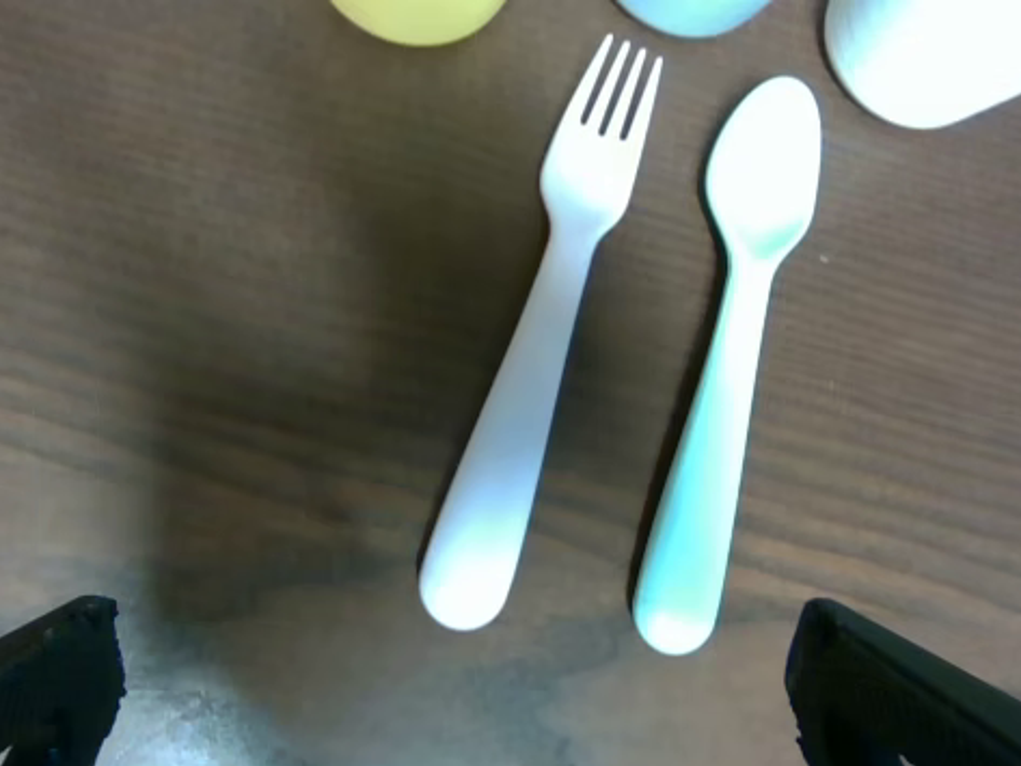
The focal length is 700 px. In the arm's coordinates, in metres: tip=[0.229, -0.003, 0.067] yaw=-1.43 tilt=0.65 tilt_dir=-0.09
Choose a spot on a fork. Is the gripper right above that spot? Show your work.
Fork: pixel (592, 154)
Where the gripper would land: (385, 582)
Offset right in the image ≈ 0.054 m
Offset up in the image ≈ 0.115 m
Image right, in the arm's axes = (cos(yaw), sin(yaw)) = (cos(-1.43), sin(-1.43)) = (0.140, -0.990)
Image up, in the arm's axes = (-sin(yaw), cos(yaw)) = (0.990, 0.140)
Move = offset right × image right + offset up × image up = 0.054 × (0.140, -0.990) + 0.115 × (0.990, 0.140) = (0.121, -0.037) m
New position = tip + move = (0.229, -0.003) + (0.121, -0.037) = (0.350, -0.040) m
Distance to move = √(0.121² + (-0.037)²) = 0.127 m
Lined up (within 0.02 m)? 0.127 ≥ 0.02, so no
